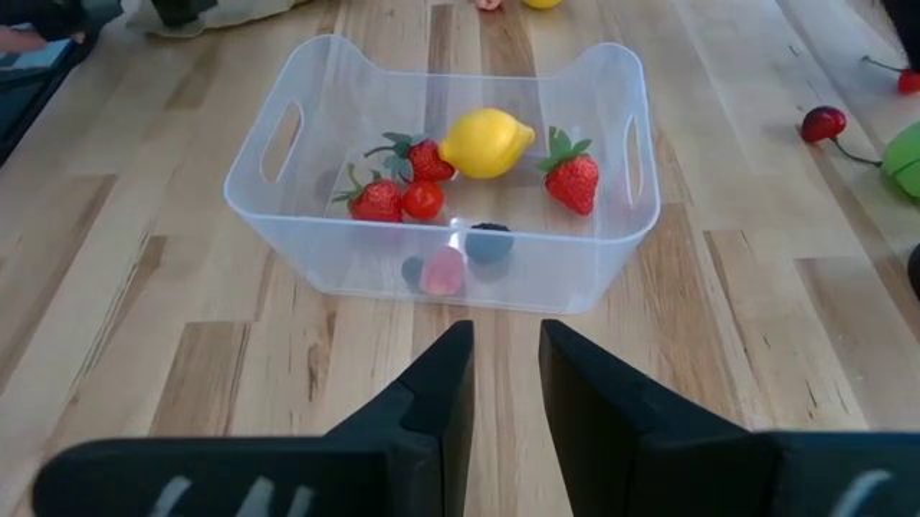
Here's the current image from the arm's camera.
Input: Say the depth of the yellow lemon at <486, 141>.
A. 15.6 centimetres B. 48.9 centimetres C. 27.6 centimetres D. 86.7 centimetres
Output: C.
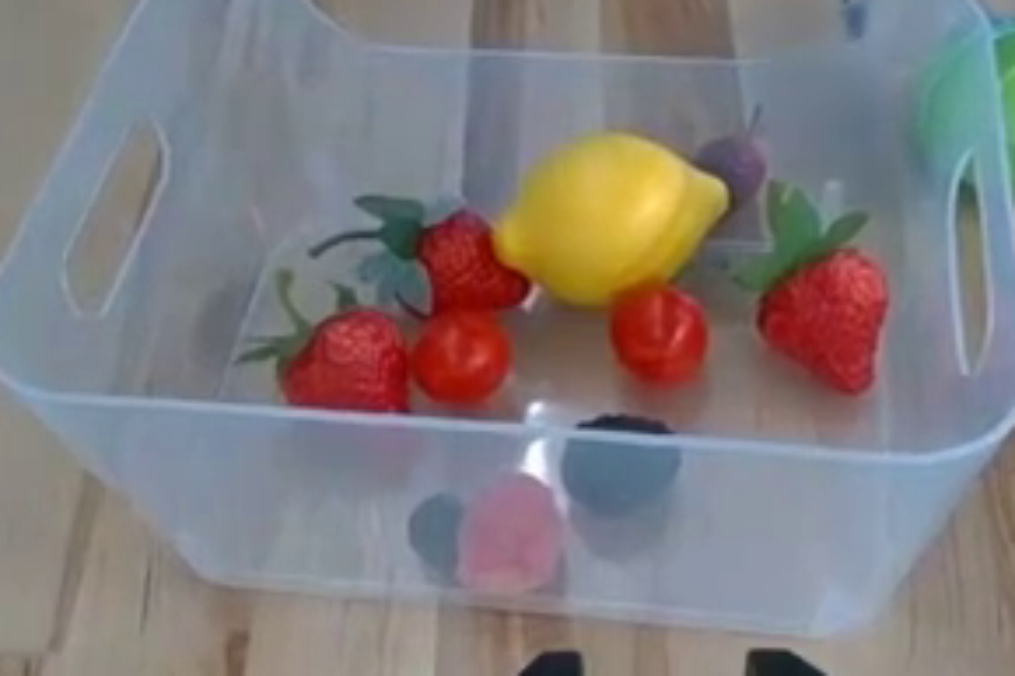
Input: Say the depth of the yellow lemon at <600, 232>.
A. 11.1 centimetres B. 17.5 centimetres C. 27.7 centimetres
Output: C.
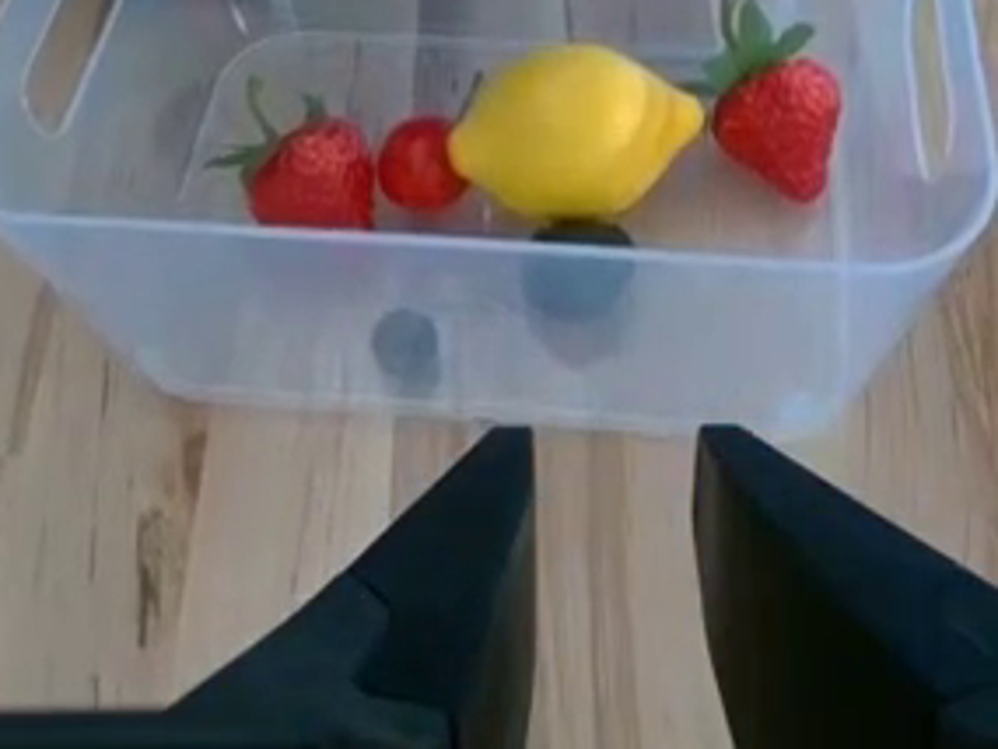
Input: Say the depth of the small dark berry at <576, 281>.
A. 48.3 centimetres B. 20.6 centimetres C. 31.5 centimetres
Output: B.
